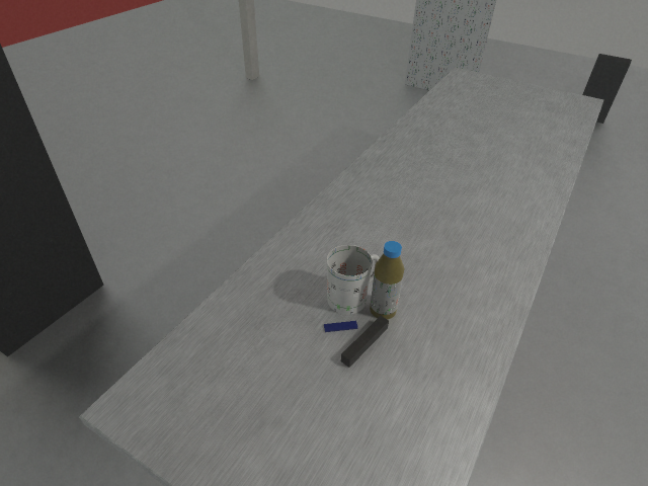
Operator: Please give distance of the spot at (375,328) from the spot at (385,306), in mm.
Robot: 47
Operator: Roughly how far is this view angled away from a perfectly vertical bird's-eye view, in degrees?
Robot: 49
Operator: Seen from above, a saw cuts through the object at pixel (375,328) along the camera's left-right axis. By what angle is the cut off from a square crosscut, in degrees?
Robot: 40
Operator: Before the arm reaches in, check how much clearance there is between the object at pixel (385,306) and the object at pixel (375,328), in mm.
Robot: 9
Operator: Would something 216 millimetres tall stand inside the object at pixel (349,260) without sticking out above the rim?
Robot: Nope.
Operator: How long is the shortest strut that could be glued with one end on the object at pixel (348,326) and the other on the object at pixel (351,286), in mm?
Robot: 19
